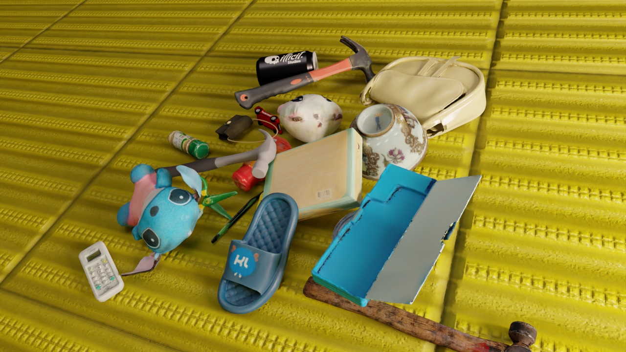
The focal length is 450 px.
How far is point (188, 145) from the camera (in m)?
1.001
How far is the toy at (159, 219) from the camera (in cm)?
84.6
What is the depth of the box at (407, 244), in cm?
66.6
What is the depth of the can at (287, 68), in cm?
112.2
